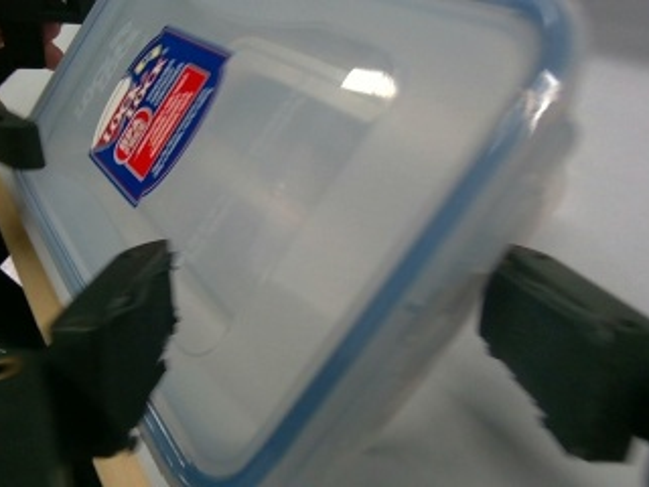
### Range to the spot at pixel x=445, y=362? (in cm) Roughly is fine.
approx. 14 centimeters

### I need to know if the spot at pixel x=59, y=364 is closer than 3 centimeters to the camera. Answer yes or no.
no

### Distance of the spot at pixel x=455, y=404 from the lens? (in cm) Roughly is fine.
approx. 14 centimeters

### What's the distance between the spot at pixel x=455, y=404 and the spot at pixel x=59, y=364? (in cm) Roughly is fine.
approx. 11 centimeters

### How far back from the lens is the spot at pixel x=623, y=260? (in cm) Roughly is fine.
approx. 14 centimeters

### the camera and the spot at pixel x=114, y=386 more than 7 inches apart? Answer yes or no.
no

